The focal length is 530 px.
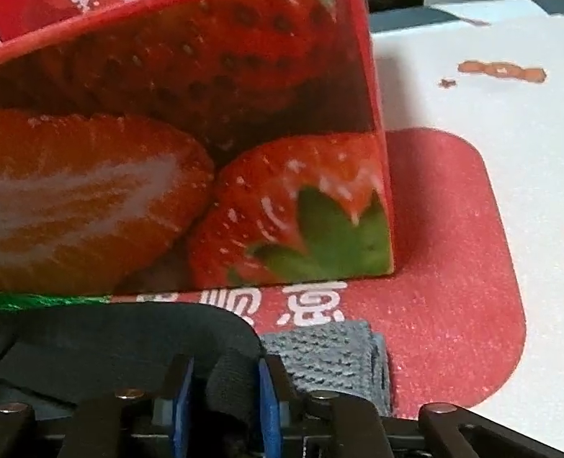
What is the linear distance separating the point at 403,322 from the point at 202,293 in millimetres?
89

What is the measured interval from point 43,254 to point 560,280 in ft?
0.73

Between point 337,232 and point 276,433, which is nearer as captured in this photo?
point 276,433

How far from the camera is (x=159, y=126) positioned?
17.9 centimetres

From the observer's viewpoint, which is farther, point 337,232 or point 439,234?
point 439,234

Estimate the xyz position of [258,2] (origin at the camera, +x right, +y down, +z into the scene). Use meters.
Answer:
(-0.006, -0.066, 0.147)

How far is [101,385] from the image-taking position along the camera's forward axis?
15.0cm

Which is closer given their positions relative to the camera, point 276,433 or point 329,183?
point 276,433

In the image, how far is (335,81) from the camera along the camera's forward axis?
16.3 centimetres

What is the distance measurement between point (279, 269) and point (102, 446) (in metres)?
0.15

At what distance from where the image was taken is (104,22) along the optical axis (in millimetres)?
154

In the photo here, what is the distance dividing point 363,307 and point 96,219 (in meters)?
0.11

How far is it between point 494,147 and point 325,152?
0.436 feet

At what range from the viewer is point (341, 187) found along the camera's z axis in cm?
19.0

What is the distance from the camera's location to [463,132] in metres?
0.28

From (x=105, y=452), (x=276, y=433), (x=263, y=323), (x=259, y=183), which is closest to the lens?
(x=105, y=452)

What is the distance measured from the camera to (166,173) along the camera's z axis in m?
0.19

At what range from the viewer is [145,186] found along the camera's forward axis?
7.79 inches

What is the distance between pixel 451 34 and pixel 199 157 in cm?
29.2

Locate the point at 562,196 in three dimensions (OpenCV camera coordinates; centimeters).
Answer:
(13.2, -1.6, 22.7)

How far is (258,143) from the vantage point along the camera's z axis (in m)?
0.18

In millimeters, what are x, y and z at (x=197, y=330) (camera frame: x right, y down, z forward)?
(-25, 31, 160)

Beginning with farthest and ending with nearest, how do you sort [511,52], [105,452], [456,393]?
[511,52] → [456,393] → [105,452]
